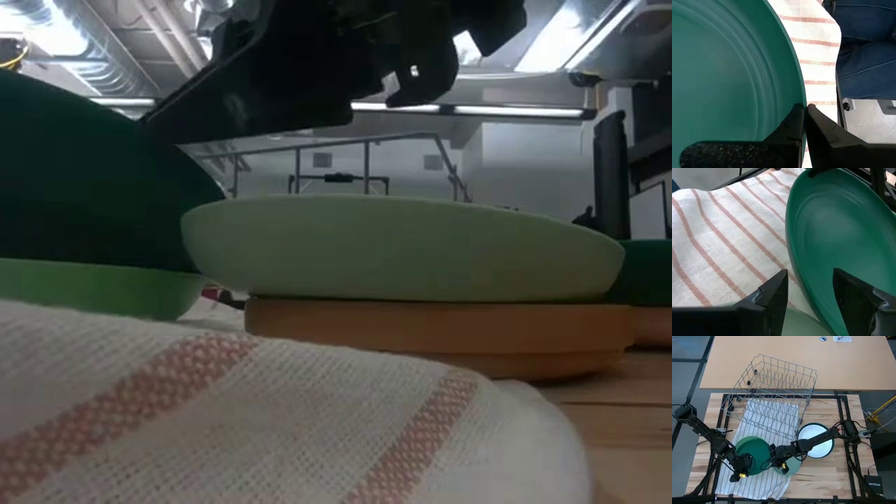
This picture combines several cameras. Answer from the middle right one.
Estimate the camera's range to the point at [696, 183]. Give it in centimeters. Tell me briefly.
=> The point at [696, 183] sits 112.2 cm from the camera.
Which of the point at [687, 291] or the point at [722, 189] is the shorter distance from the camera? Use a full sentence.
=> Of the point at [687, 291] and the point at [722, 189], nearest the camera position is the point at [687, 291].
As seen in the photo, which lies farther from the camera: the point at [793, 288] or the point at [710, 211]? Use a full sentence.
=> Depth comparison of the point at [793, 288] and the point at [710, 211]: the farther is the point at [710, 211].
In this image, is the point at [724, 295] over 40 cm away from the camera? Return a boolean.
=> False
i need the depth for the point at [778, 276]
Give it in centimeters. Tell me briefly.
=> The point at [778, 276] sits 9.2 cm from the camera.
